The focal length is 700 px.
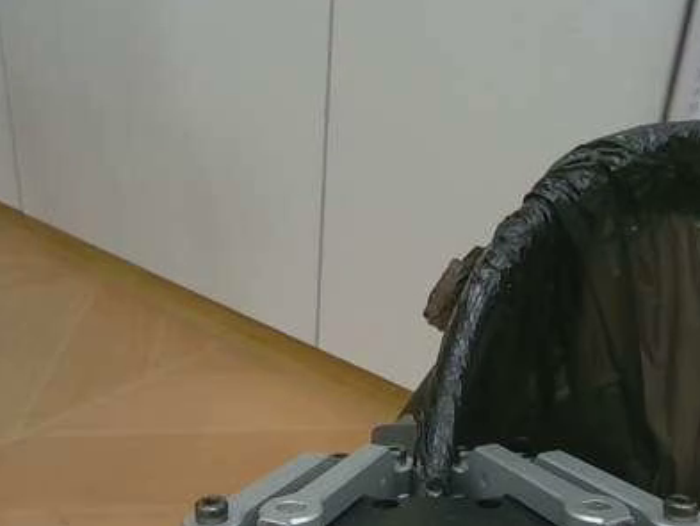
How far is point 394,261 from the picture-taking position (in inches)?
33.44

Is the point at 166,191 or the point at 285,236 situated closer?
the point at 285,236

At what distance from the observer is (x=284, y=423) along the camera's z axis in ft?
3.07

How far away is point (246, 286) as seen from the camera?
1035 mm

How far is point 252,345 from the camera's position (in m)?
1.11

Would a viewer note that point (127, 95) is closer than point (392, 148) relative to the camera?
No

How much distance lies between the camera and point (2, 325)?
44.37 inches

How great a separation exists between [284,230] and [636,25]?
51.4 centimetres

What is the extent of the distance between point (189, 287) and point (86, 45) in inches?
16.10

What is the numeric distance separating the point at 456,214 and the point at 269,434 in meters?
0.38

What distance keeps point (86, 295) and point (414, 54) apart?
0.77 meters

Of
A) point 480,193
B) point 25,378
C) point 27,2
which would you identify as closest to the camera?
point 480,193

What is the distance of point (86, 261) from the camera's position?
1.35 metres

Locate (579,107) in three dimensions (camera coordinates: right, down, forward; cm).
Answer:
(22.0, -14.7, 65.8)

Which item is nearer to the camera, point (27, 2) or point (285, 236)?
point (285, 236)

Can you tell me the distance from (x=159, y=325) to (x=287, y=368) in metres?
0.24

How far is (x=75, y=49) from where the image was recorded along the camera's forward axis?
1132 millimetres

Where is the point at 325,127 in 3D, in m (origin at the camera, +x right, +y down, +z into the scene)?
(-0.029, -0.165, 0.861)

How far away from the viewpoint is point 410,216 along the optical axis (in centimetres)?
81.6

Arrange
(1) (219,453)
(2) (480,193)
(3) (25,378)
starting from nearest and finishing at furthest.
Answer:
(2) (480,193) → (1) (219,453) → (3) (25,378)

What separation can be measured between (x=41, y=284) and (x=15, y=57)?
396 mm

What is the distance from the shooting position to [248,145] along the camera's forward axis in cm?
95.0

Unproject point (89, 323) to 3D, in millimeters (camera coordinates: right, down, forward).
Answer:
(-417, 99, 1149)
